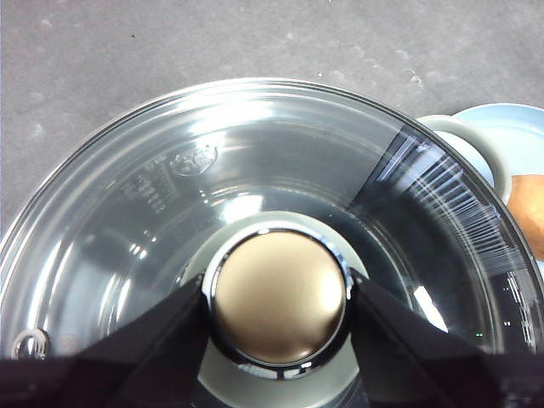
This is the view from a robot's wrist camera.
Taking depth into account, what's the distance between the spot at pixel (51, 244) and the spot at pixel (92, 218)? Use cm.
Roughly 2.1 cm in a straight line.

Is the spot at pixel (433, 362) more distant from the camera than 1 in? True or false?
True.

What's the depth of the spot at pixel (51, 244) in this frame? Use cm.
That's 18.1 cm.

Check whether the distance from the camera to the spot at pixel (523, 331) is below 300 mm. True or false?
True.

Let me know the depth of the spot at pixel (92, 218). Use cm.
It's about 19.2 cm away.

